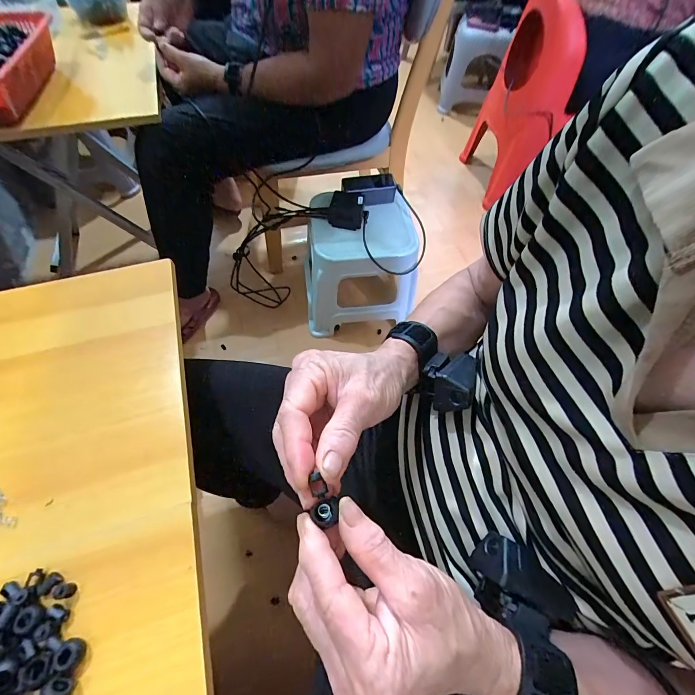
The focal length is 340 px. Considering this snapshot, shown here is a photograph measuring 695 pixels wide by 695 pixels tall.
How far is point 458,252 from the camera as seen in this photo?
1.14m

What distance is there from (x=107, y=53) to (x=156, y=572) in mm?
1049

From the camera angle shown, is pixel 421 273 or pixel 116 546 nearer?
pixel 116 546

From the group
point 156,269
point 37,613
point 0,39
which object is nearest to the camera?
point 37,613

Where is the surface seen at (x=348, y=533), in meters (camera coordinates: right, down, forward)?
(0.000, 0.104, 0.191)

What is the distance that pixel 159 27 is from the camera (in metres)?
0.72

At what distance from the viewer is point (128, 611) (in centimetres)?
25.2

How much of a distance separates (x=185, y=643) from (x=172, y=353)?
0.783ft

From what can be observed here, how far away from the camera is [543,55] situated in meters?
1.03

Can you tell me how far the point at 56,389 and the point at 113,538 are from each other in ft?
0.52

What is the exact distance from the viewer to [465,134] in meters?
1.87

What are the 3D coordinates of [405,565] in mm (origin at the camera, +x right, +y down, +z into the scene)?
(31, 116, 183)

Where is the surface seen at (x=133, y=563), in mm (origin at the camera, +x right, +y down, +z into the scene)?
(-167, 169, 267)

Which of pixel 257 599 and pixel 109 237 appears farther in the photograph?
pixel 109 237

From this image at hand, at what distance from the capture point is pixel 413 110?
838 millimetres

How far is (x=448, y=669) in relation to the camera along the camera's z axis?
0.17 m

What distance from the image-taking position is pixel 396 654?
158 mm

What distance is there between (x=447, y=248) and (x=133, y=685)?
1.17m

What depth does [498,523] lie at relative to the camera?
0.26 meters

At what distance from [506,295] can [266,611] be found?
72.9 centimetres

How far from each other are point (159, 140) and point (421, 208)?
1.01 metres

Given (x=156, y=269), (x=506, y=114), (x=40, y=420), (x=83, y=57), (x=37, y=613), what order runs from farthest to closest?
(x=506, y=114)
(x=83, y=57)
(x=156, y=269)
(x=40, y=420)
(x=37, y=613)
